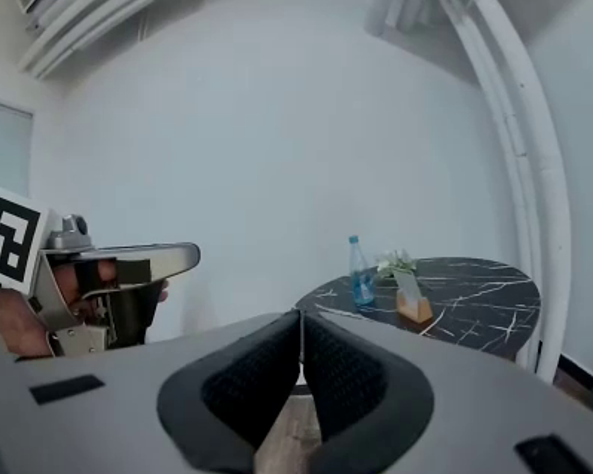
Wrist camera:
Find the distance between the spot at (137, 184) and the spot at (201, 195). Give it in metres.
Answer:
0.489
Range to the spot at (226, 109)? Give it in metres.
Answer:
1.076
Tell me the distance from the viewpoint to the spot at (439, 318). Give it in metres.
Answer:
0.500
